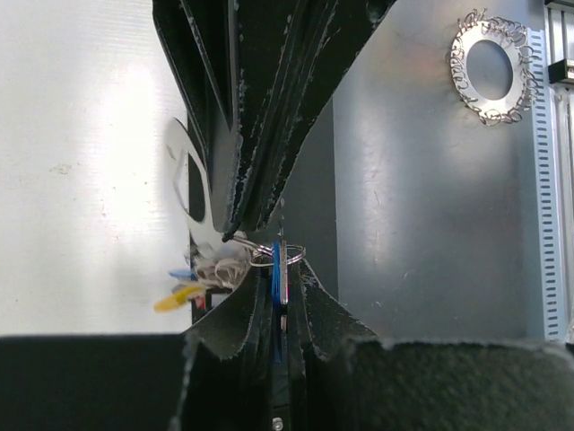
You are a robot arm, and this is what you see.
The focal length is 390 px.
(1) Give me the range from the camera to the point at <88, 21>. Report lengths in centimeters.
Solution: About 37.2 centimeters from the camera.
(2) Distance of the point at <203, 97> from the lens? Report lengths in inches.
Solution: I'd estimate 4.9 inches.
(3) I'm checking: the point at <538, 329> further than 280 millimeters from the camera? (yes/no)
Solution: yes
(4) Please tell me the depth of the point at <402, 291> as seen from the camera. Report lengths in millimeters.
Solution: Roughly 480 millimeters.
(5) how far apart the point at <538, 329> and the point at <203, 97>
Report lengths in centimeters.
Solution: I get 62.2 centimeters.
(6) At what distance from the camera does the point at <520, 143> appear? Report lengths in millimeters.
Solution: The point at <520, 143> sits about 567 millimeters away.
